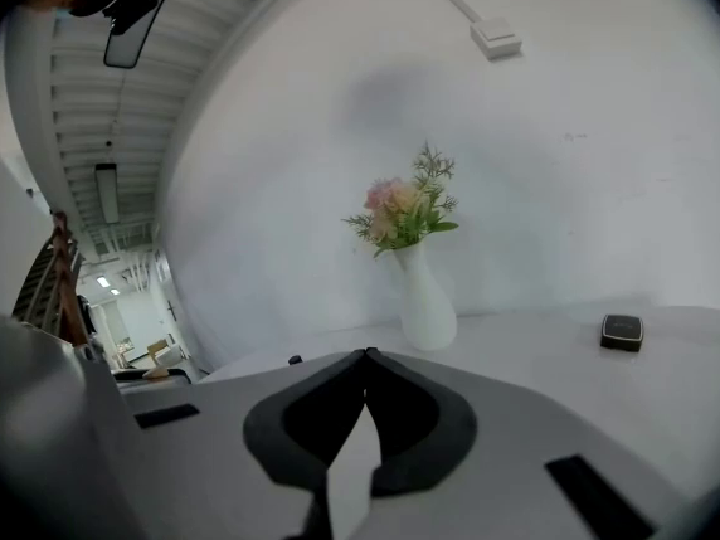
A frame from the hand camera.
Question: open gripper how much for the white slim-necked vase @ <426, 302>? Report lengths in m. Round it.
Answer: ~0.08 metres

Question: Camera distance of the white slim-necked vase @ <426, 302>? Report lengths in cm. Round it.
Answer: ~31 centimetres

